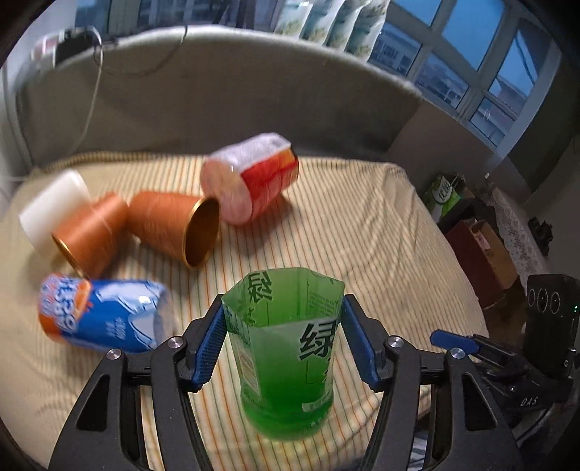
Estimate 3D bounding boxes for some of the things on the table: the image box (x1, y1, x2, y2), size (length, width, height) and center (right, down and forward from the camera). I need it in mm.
copper-colored cup: [128, 191, 220, 268]; [84, 69, 69]; [-116, -15, 197] mm

